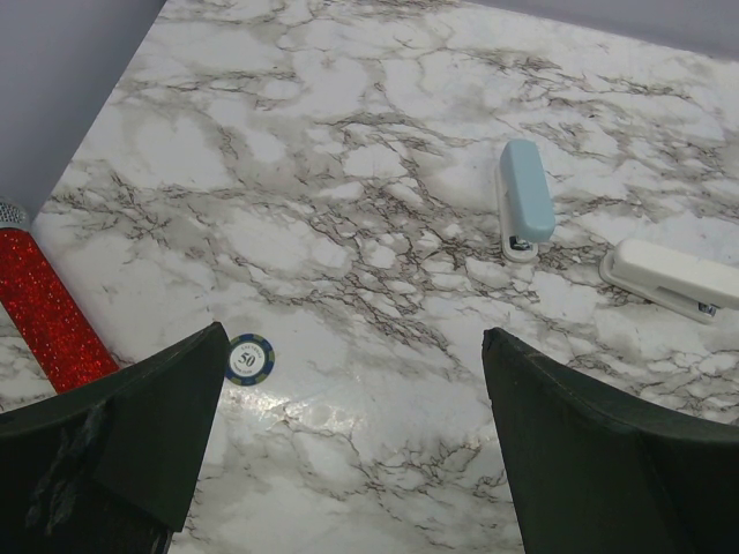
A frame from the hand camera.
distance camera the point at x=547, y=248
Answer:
0.399 metres.
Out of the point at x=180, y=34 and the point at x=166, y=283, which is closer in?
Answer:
The point at x=166, y=283.
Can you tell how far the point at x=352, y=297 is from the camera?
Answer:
0.369 metres.
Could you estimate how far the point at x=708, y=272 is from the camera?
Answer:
0.345 metres.
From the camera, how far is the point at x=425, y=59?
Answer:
0.479 metres.
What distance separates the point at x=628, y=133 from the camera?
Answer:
0.458 metres.
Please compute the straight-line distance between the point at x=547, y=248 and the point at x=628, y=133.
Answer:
0.174 metres.
